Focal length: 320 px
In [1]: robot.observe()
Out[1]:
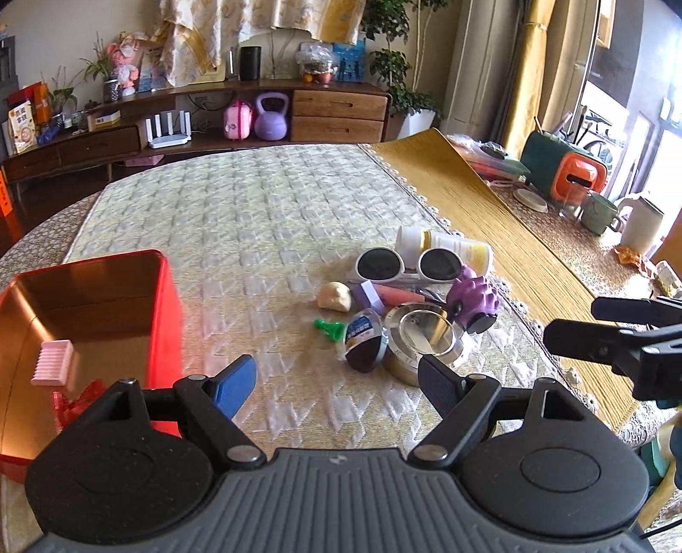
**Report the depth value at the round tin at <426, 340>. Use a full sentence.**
The round tin at <426, 340> has a depth from the camera of 24.6cm.

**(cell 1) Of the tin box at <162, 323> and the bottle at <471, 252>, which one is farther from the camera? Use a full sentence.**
Comparing how far the bottle at <471, 252> and the tin box at <162, 323> are from the camera, the farther is the bottle.

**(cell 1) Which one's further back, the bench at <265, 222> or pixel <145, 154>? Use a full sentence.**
Comparing how far the bench at <265, 222> and pixel <145, 154> are from the camera, the farther is pixel <145, 154>.

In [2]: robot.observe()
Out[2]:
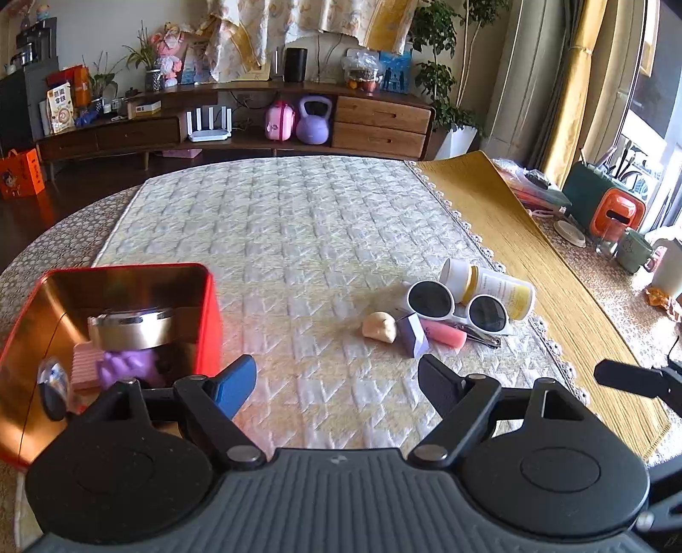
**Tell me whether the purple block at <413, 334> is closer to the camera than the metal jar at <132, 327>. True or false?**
false

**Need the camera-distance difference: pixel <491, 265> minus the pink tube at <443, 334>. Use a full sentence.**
From the camera, pixel <491, 265> is more distant than the pink tube at <443, 334> by 11.7cm.

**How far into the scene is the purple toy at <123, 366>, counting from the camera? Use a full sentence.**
The depth of the purple toy at <123, 366> is 17.4cm.

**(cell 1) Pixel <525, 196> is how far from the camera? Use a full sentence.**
The range from the camera to pixel <525, 196> is 56.6cm.

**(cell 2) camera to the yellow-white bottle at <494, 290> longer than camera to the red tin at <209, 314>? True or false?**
true

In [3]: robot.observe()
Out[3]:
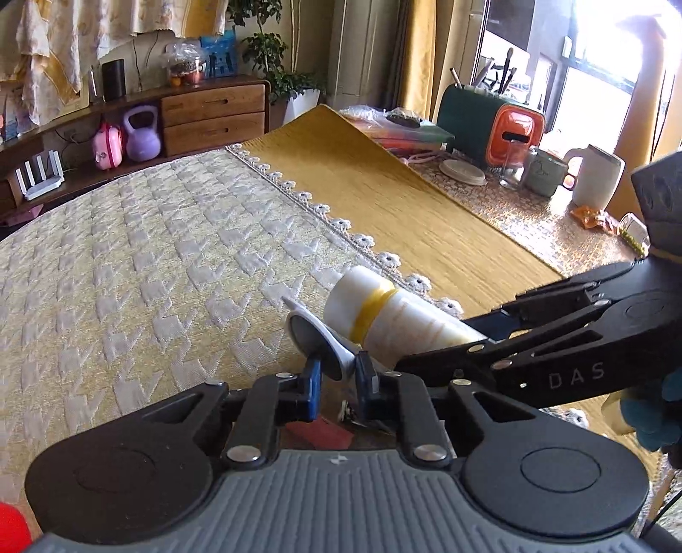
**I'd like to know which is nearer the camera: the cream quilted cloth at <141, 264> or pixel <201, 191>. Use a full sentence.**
From the camera's viewpoint, the closer of the cream quilted cloth at <141, 264> and pixel <201, 191> is the cream quilted cloth at <141, 264>.

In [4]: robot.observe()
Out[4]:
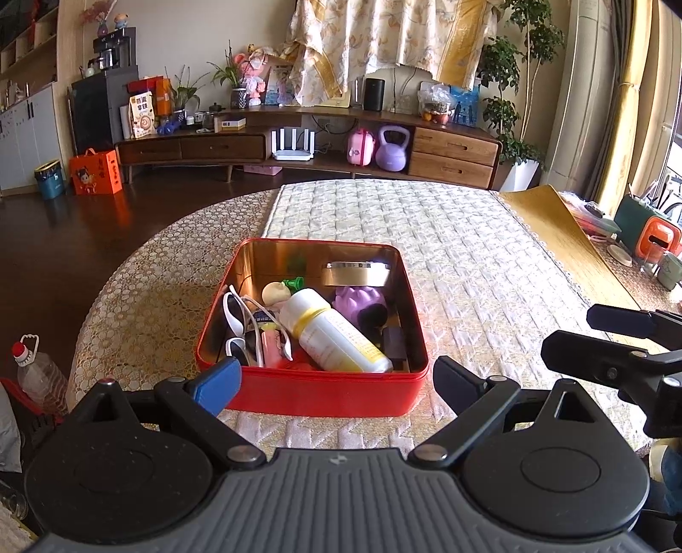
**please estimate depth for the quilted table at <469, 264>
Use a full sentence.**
The distance between the lens and the quilted table at <469, 264> is 45.8cm.

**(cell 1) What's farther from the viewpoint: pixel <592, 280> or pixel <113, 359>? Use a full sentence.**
From the camera's viewpoint, the farther of pixel <592, 280> and pixel <113, 359> is pixel <592, 280>.

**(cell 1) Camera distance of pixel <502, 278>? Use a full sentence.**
The z-distance from the camera to pixel <502, 278> is 35.4cm.

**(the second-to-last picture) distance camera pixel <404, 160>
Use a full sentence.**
Relative to the camera, pixel <404, 160> sits at a depth of 47.3cm.

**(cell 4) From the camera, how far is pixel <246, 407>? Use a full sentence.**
Relative to the camera, pixel <246, 407> sits at a depth of 24.7cm.

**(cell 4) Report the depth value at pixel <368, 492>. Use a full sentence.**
The estimated depth of pixel <368, 492> from the camera is 4.6cm.

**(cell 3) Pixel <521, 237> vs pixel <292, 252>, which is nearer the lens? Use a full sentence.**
In the depth comparison of pixel <521, 237> and pixel <292, 252>, the closer one is pixel <292, 252>.

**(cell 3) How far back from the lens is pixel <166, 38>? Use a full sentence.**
The image puts pixel <166, 38> at a depth of 108.3cm.

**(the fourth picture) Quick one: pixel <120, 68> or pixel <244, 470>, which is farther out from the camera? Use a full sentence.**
Comparing pixel <244, 470> with pixel <120, 68>, the object at greater depth is pixel <120, 68>.

